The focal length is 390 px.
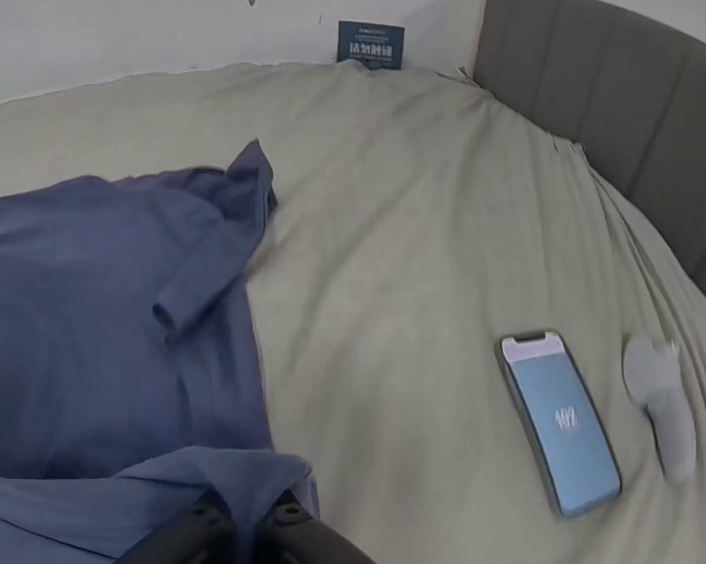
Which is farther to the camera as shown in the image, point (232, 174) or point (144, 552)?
point (232, 174)

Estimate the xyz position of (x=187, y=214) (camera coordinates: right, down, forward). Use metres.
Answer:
(-0.149, -0.065, 0.333)

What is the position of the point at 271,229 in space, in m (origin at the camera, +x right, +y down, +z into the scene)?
(-0.074, -0.049, 0.354)

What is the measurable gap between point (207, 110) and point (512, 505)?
63.5cm

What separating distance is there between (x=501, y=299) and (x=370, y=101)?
465 mm

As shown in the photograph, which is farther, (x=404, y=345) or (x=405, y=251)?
(x=405, y=251)

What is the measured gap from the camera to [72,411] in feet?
0.64

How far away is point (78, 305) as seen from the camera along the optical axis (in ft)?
0.83

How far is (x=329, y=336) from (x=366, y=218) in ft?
0.48

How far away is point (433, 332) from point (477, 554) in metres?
0.16

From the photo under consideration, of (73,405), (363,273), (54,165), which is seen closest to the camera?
(73,405)

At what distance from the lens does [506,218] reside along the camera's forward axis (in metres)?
0.42

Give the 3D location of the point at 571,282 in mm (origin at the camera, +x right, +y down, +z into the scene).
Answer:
(225, -5, 366)

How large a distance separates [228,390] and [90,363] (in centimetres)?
10.4

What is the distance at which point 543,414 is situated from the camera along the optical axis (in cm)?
26.1

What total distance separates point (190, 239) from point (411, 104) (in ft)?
1.69

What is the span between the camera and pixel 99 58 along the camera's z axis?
2.603ft

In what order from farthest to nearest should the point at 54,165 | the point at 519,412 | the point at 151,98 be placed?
the point at 151,98
the point at 54,165
the point at 519,412

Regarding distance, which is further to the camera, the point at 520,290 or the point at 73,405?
the point at 520,290

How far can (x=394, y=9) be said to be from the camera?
2.912 feet

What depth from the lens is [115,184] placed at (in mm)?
366

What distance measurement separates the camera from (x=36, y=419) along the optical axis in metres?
0.18

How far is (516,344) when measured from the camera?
0.997 feet
